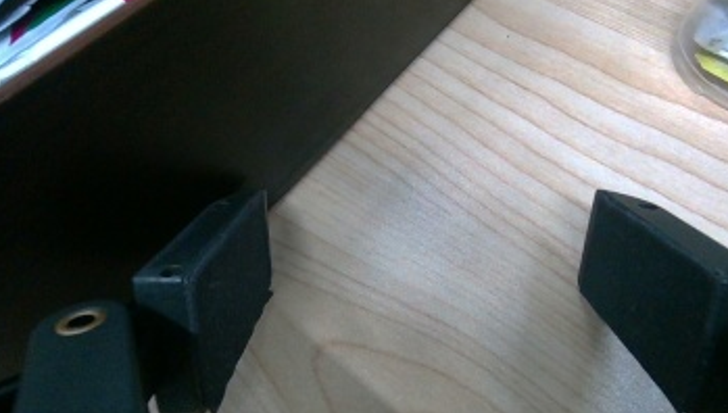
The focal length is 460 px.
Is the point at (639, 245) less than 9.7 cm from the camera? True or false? true
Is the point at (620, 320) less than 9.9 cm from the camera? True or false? true
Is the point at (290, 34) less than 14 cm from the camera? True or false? true
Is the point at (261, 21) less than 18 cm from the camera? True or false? true
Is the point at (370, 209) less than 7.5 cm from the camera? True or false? false
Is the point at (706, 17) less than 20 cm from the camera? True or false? true
